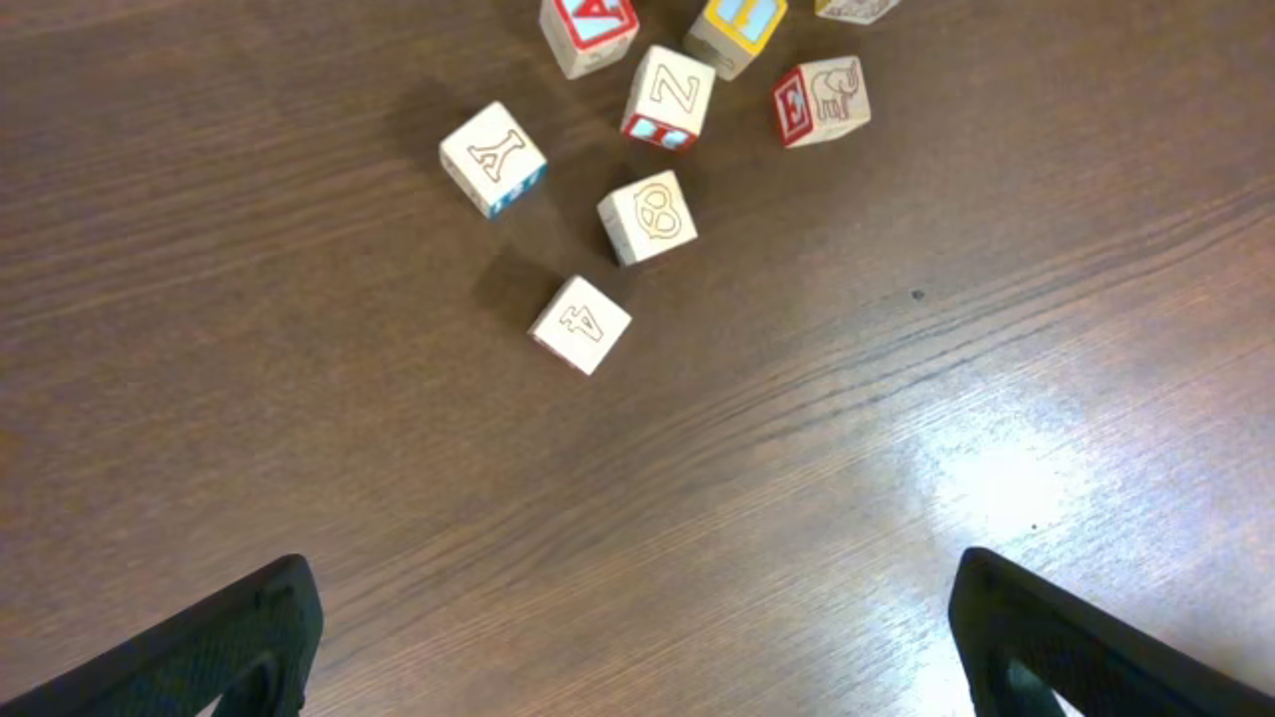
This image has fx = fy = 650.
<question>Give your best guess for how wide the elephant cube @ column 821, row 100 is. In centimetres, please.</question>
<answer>4</answer>
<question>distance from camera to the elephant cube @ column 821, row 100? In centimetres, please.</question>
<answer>29</answer>
